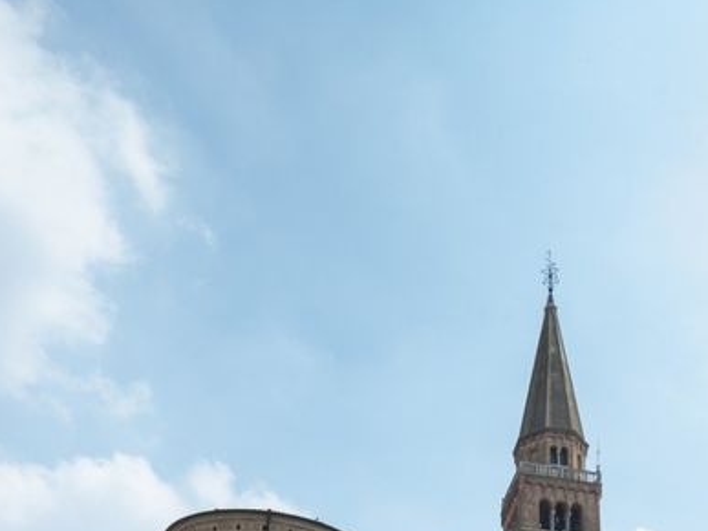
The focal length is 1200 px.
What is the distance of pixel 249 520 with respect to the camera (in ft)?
126

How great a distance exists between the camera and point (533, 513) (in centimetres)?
6585

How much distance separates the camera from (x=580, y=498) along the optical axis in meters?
67.0

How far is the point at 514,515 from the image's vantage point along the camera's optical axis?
6709 centimetres

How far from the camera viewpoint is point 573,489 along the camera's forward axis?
67.1 metres

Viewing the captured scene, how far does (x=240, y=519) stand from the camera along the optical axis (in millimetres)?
38418

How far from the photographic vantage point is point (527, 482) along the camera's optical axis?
218 ft

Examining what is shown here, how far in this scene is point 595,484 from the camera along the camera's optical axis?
68.0 metres

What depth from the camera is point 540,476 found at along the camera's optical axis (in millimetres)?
66959

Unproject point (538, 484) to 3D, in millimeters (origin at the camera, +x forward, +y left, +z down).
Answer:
(66702, -10383, 12320)
